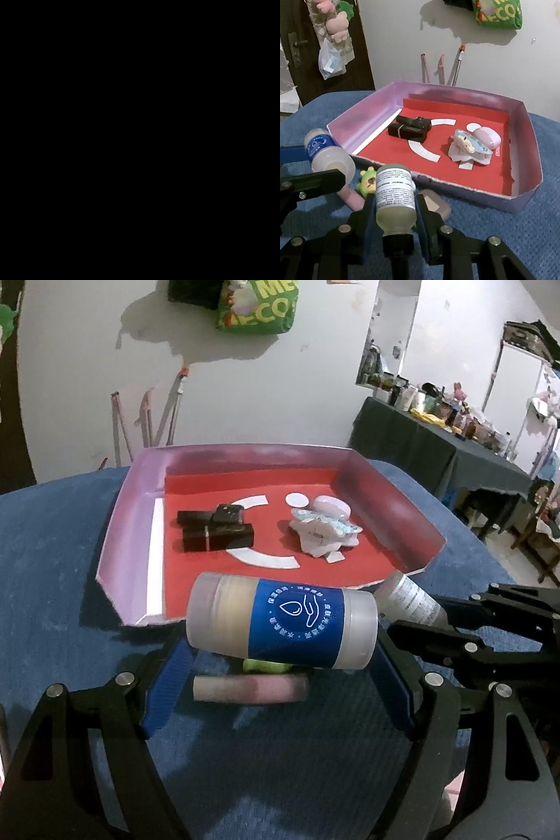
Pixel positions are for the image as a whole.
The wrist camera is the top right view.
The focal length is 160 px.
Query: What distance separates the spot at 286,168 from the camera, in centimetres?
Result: 25.7 cm
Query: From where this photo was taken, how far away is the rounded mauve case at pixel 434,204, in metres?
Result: 0.179 m
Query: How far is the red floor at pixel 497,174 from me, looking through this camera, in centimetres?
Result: 22.2 cm
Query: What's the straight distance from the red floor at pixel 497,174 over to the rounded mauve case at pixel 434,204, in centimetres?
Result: 11.2 cm
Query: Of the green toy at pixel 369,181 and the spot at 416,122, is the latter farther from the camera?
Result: yes
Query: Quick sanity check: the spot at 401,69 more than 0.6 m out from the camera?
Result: yes
